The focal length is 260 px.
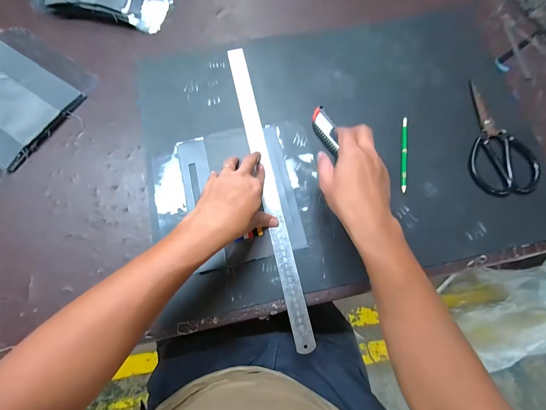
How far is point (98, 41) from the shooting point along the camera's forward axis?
0.490m

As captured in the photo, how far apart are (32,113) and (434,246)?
27.89 inches

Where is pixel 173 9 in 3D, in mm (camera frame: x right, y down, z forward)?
(-203, -397, 526)

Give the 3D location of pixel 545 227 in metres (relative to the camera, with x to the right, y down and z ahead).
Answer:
(0.443, 0.036, 0.421)

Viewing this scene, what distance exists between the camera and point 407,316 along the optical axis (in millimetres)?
282

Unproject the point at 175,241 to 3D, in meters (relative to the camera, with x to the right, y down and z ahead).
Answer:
(-0.108, 0.040, 0.289)

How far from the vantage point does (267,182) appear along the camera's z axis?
1.421 ft

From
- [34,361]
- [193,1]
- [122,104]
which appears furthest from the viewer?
[193,1]

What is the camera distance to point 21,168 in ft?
1.425

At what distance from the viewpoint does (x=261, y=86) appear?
0.476 metres

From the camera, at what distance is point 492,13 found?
54.6cm

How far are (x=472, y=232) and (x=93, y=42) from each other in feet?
2.458

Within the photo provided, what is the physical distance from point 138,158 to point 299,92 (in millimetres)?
308

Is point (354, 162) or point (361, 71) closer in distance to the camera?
point (354, 162)

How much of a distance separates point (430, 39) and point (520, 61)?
170mm

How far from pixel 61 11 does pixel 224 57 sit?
0.312 meters

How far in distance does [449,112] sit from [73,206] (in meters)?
0.662

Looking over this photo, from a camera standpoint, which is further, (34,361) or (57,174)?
(57,174)

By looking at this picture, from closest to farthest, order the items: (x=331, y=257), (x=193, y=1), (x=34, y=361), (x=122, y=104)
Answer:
(x=34, y=361) < (x=331, y=257) < (x=122, y=104) < (x=193, y=1)

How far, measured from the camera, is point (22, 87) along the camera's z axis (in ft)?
1.507

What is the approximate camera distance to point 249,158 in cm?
38.5

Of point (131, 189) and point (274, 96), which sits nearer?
point (131, 189)

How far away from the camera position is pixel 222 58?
49.5 cm
